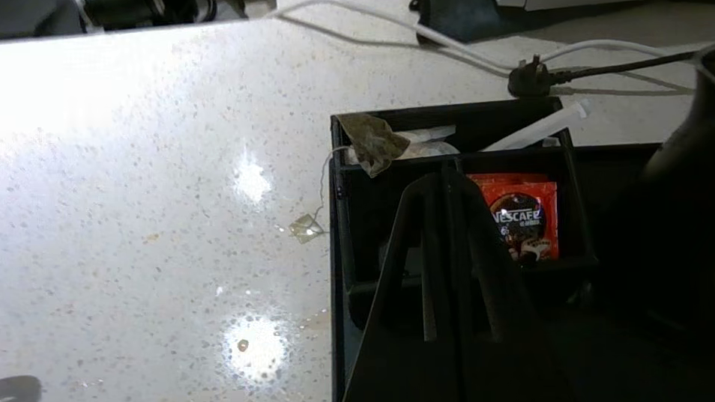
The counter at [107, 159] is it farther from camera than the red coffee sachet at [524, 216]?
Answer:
yes
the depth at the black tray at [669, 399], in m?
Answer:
0.287m or so.
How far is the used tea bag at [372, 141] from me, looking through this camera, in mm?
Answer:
Around 305mm.
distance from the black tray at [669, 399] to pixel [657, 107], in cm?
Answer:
Just about 28.5cm.
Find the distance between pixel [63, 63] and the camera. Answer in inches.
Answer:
It's about 19.1in away.
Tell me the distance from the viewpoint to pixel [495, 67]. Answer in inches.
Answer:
The camera is 18.5in from pixel [495, 67].
